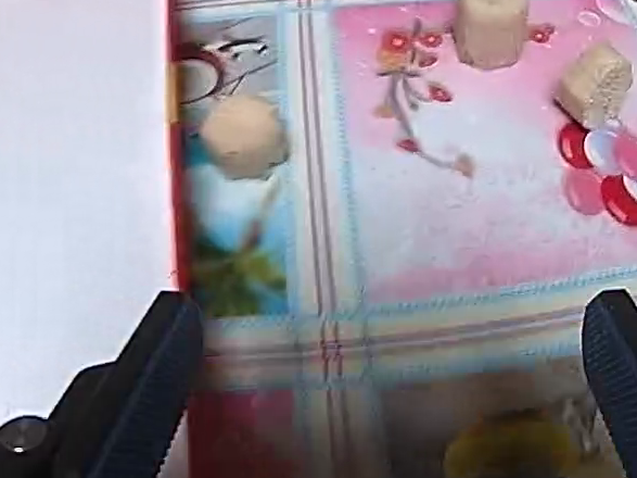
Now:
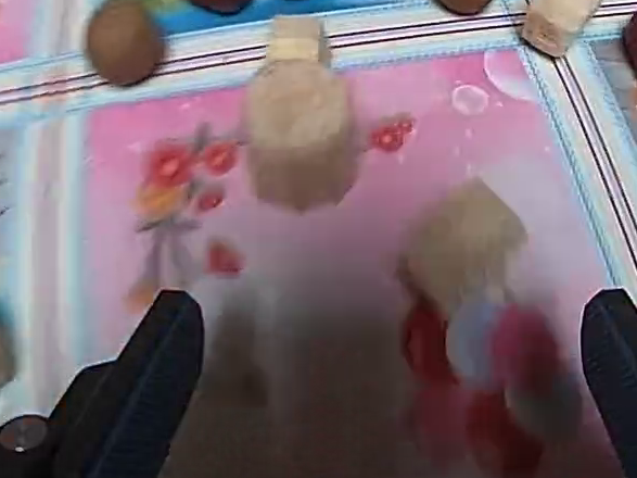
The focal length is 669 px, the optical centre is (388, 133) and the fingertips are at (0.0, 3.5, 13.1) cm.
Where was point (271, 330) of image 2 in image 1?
[474, 134]
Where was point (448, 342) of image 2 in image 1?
[586, 146]
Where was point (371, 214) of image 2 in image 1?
[533, 74]
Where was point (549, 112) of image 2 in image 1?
out of view
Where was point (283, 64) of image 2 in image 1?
out of view
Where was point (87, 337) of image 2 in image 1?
[344, 134]
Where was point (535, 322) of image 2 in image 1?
out of view
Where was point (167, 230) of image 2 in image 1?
[399, 76]
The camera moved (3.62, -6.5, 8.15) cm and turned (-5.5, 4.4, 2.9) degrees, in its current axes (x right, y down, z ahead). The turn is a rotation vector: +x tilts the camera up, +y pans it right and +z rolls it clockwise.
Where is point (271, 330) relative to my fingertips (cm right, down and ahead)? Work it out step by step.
Match in image 1: (474, 134)
Lens distortion: small
With the camera's turn undone = (474, 134) rotated by (5.5, -4.4, -2.9) degrees = (421, 67)
Disparity in y = 67 - 330 = -263 px
Pixels from centre = 67 - 133 = -66 px
Depth = (focal length × move down - pixels from centre × move ahead) / disparity = (669 × (-6.5) - (-66) × 8.15) / (-263) = (-4348.5 - (-537.9)) / (-263) = -3810.6 / (-263) = 14.5 cm
Right of the camera ≈ -2.6 cm
Down from the camera ≈ 4.5 cm
From the fingertips = (right, down, depth) - fingertips = (-2.6, 4.5, 14.5) - (0.0, 3.5, 13.1) = (-2.6, 1.0, 1.4) cm
Between the fingers? maybe
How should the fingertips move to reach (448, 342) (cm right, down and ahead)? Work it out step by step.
Match in image 1: (586, 146)
Lens distortion: small
With the camera's turn undone = (586, 146) rotated by (5.5, -4.4, -2.9) degrees = (531, 73)
Disparity in y = 73 - 342 = -269 px
Pixels from centre = 73 - 133 = -60 px
Depth = (focal length × move down - pixels from centre × move ahead) / disparity = (669 × (-6.5) - (-60) × 8.15) / (-269) = (-4348.5 - (-489)) / (-269) = -3859.5 / (-269) = 14.3 cm
Right of the camera ≈ 1.3 cm
Down from the camera ≈ 4.7 cm
From the fingertips = (right, down, depth) - fingertips = (1.3, 4.7, 14.3) - (0.0, 3.5, 13.1) = (1.3, 1.2, 1.2) cm
Between the fingers? maybe
